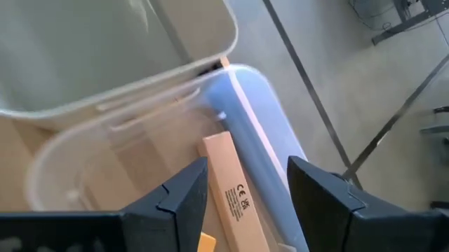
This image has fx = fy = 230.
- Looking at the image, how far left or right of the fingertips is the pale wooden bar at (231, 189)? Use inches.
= 0.3 left
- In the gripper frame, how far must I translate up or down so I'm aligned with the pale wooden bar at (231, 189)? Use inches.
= 2.5 down
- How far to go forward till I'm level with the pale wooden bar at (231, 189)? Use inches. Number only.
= 2.7
